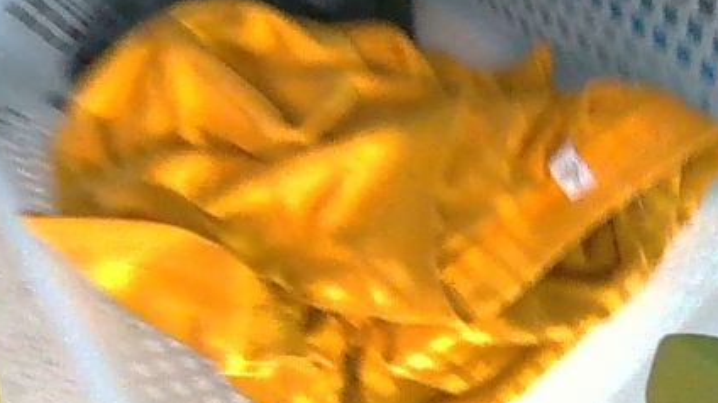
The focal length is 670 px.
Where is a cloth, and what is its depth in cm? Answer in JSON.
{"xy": [327, 202], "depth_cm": 23.8}
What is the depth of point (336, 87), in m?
0.251
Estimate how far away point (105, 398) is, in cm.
23.4
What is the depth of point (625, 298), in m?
0.239
